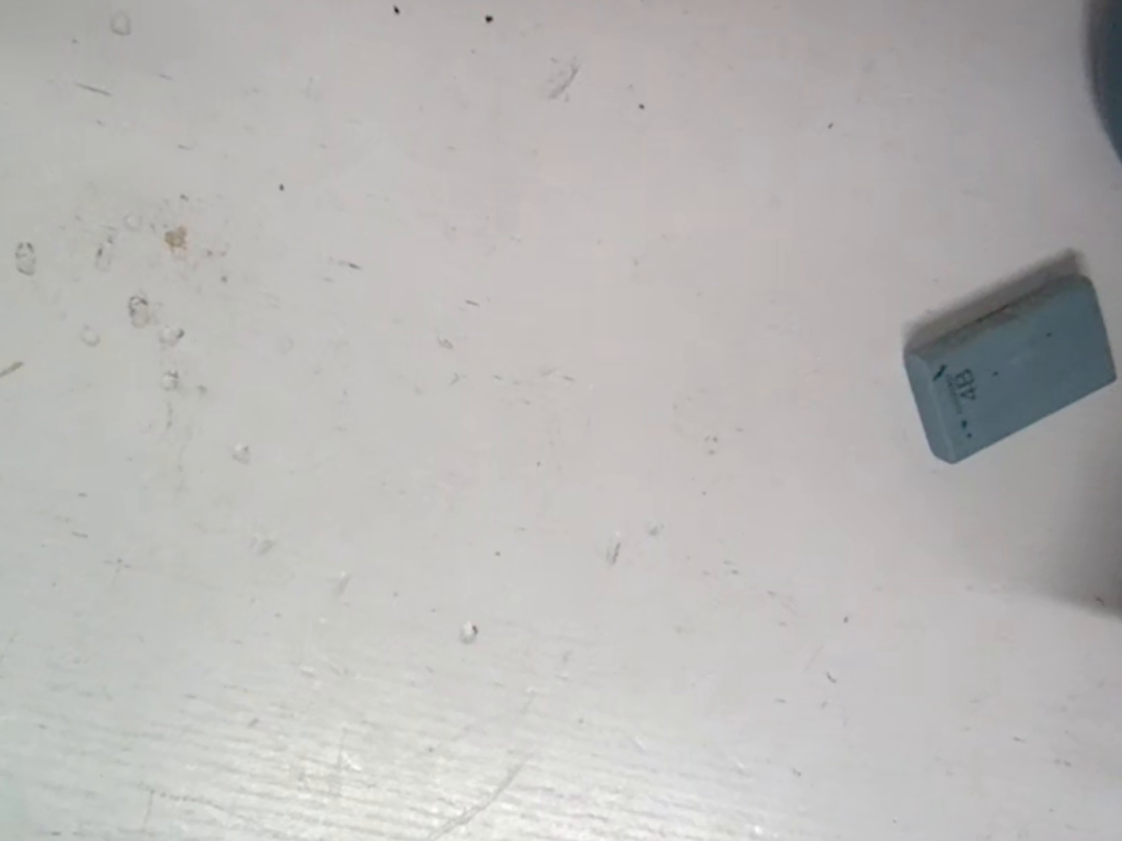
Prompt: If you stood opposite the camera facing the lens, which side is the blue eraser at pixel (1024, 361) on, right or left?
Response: Left.

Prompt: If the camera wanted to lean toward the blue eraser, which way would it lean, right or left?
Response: Right.

